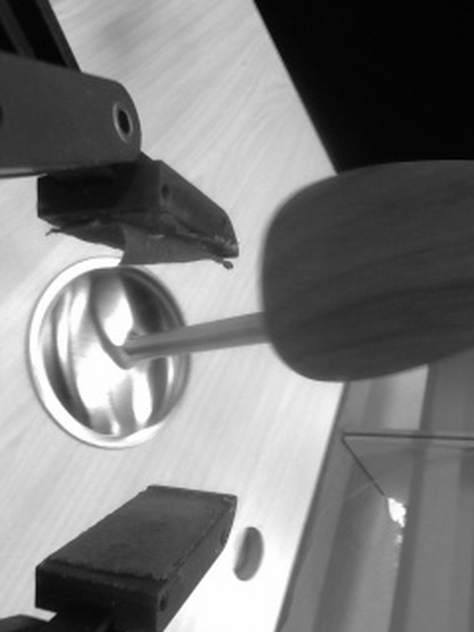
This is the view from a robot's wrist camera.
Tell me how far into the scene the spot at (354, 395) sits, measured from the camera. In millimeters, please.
2247 millimeters
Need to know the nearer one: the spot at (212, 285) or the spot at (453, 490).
The spot at (212, 285)
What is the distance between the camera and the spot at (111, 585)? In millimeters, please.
68 millimeters
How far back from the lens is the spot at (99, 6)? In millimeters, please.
369 millimeters
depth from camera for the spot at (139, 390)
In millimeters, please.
335 millimeters
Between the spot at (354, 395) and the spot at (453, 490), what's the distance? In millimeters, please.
698 millimeters
